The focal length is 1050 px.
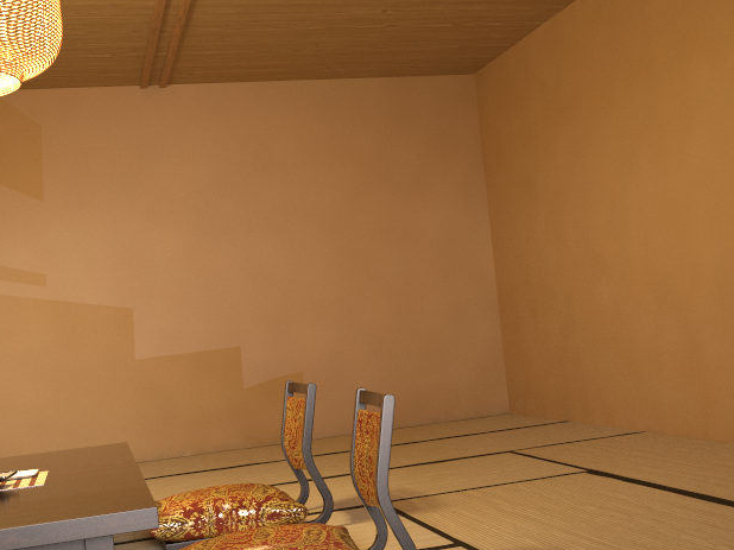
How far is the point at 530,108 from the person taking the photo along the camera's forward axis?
6.87m

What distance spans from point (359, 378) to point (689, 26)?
11.2ft

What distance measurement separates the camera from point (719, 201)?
194 inches

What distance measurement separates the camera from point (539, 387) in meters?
7.09

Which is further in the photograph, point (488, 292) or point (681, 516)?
point (488, 292)

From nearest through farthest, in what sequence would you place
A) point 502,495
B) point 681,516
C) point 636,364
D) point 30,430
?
point 681,516
point 502,495
point 636,364
point 30,430

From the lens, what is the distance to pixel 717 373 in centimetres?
504

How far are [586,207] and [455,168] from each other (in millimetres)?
1633

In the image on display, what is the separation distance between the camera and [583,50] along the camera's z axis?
6102 mm

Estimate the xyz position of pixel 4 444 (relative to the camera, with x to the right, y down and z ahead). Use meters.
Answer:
(-2.32, 1.09, 6.75)

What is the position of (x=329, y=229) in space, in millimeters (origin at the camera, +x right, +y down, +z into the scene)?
(-261, -315, 7403)

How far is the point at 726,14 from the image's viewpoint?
4.77 meters

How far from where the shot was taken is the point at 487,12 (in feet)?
20.4

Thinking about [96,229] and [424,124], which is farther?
[424,124]

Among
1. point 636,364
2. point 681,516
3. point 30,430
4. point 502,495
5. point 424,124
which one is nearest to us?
point 681,516

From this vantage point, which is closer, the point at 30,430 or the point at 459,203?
the point at 30,430

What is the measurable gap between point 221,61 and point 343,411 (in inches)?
98.4

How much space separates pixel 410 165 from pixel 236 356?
1.85m

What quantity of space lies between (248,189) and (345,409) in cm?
166

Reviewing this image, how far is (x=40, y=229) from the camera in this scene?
272 inches

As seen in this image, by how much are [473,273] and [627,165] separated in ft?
6.95

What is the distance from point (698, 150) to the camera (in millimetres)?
5055

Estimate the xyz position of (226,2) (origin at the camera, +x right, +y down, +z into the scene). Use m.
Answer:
(-0.74, -1.42, 5.59)
